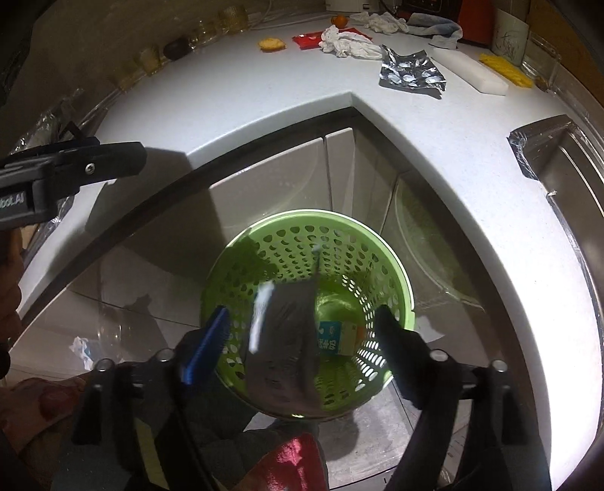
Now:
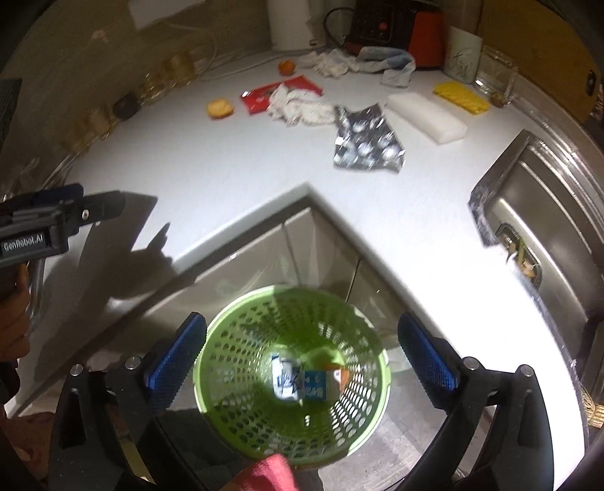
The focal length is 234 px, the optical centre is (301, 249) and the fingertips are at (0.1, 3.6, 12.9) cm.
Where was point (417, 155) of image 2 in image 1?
[458, 91]
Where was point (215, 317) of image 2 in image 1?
[239, 235]
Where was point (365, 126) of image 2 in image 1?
[411, 65]
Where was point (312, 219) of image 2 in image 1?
[353, 138]
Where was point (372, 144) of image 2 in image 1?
[416, 76]
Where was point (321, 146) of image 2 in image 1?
[367, 71]
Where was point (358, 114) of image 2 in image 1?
[404, 57]
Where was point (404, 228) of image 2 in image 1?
[444, 136]
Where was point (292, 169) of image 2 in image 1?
[338, 83]
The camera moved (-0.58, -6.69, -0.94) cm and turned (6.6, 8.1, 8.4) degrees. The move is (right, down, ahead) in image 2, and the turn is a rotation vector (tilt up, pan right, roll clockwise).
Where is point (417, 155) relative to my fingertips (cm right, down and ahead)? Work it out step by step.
Match in image 1: (458, 91)
Lens distortion: too large to triangulate
Depth ≈ 21.3 cm
Right of the camera ≈ 12.4 cm
Down from the camera ≈ -10.0 cm
From the fingertips = (right, down, depth) − fingertips = (12.4, -10.0, 21.3) − (0.1, 3.6, 12.9) = (12.3, -13.6, 8.4) cm
Is that point where the fingertips would close? no
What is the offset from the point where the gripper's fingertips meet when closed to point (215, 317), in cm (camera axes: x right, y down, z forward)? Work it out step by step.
Match in image 1: (239, 235)
Lens distortion: too large to triangulate
Depth ≈ 31.5 cm
Right of the camera ≈ -12.7 cm
Down from the camera ≈ 9.9 cm
From the fingertips = (right, down, depth) − fingertips = (-12.7, 9.9, 31.5) − (0.1, 3.6, 12.9) = (-12.8, 6.3, 18.6) cm
Is that point where the fingertips would close? no
